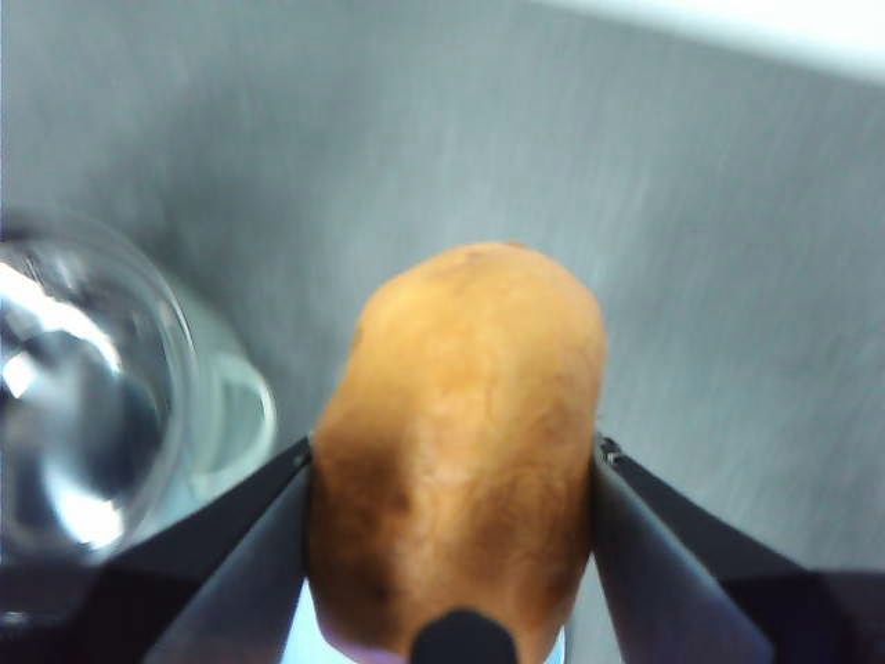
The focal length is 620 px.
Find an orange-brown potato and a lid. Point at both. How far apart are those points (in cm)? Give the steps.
Orange-brown potato: at (457, 443), depth ≈ 9.4 cm
Lid: at (83, 401), depth ≈ 37.2 cm
Difference in the image plane ≈ 22.2 cm
Depth difference = 37.2 - 9.4 = 27.8 cm
Total distance = √(difference in the image plane² + depth difference²) = √(22.2² + 27.8²) = 35.6 cm
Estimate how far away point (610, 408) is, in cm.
45.8
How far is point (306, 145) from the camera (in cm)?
52.2
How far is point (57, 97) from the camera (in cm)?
53.8
